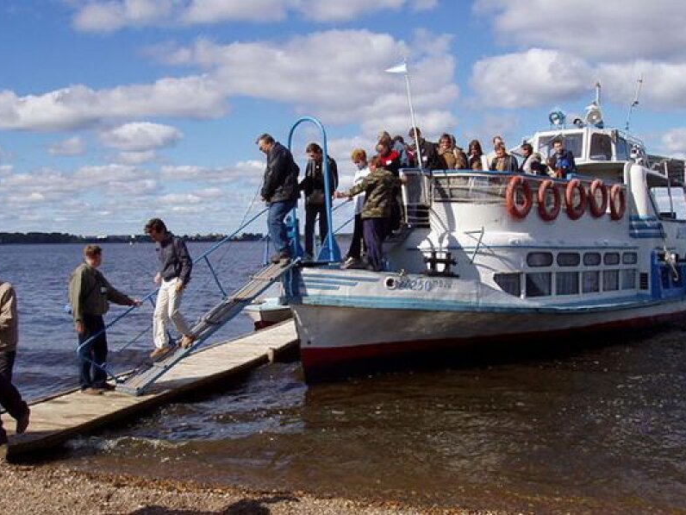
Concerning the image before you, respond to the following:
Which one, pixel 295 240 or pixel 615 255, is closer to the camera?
pixel 295 240

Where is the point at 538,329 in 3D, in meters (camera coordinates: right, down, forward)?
(3.85, 1.43, 14.66)

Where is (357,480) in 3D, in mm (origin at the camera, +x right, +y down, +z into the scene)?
(157, 2473, 8212)

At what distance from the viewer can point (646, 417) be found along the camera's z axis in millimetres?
10888

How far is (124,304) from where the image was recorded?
10491 millimetres

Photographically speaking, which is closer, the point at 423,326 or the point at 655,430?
the point at 655,430

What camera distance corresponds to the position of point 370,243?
12.6m

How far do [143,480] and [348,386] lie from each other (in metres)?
5.32

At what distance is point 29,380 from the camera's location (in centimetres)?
1555

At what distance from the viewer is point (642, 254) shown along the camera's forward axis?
18232 mm

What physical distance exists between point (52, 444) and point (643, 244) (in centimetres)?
1460

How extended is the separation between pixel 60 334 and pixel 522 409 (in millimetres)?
16456

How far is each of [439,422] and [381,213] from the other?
3.63 metres

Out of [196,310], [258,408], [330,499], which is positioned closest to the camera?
[330,499]

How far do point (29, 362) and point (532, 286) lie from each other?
11.9m

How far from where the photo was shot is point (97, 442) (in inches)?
361

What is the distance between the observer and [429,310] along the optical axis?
41.3 ft

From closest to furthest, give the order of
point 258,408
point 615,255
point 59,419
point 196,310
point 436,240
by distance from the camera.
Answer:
point 59,419 → point 258,408 → point 436,240 → point 615,255 → point 196,310

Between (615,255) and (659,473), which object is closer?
(659,473)

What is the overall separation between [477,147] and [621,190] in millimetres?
4079

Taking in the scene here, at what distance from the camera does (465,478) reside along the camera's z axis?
8.31 m

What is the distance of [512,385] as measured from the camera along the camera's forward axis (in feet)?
41.9

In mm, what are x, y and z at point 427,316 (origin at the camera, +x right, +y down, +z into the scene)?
(1438, 1003, 12700)
